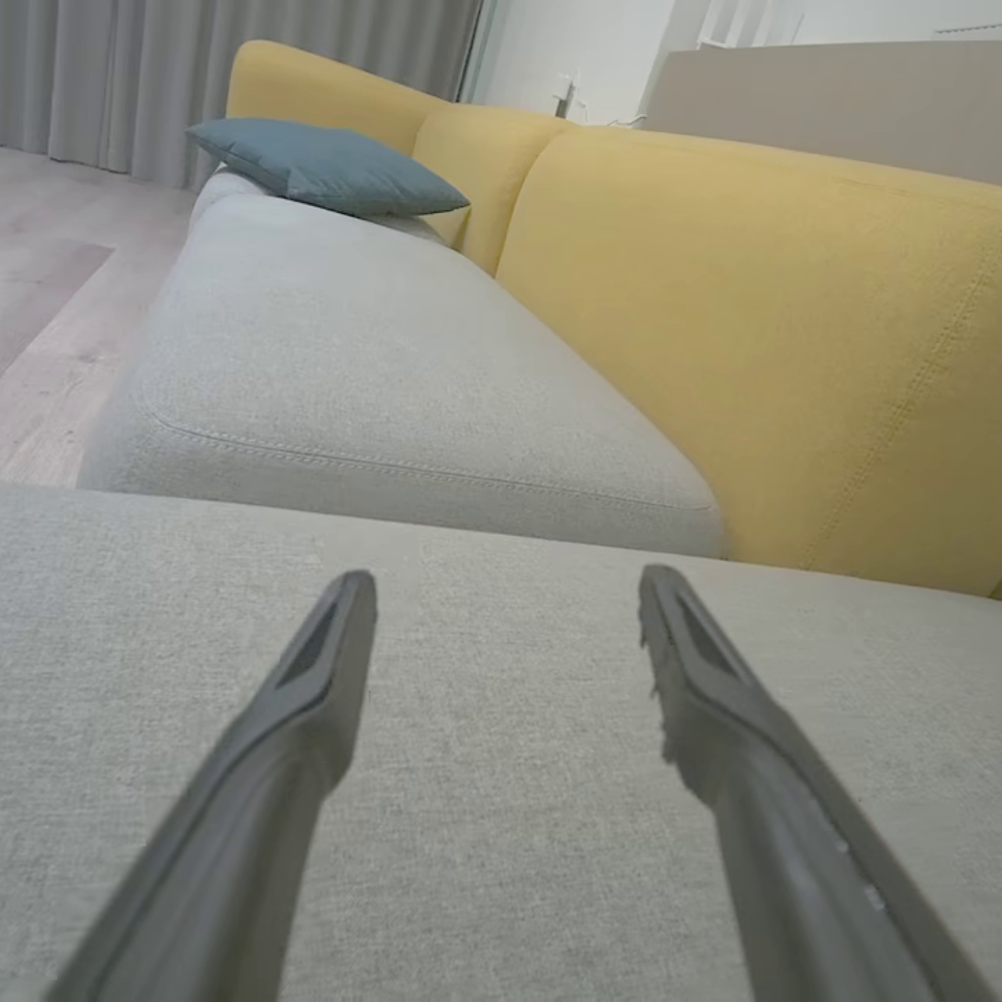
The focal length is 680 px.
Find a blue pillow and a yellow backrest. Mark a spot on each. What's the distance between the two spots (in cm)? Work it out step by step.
Blue pillow: pixel (331, 169), depth ~ 141.8 cm
Yellow backrest: pixel (870, 324), depth ~ 59.6 cm
Difference across the image ~ 89.6 cm
Depth difference = 141.8 - 59.6 = 82.2 cm
Total distance = sqrt(difference across the image**2 + depth difference**2) = sqrt(89.6**2 + 82.2**2) = 121.6 cm
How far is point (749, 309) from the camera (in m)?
0.739
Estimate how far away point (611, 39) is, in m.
1.808
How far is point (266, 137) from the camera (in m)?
1.466
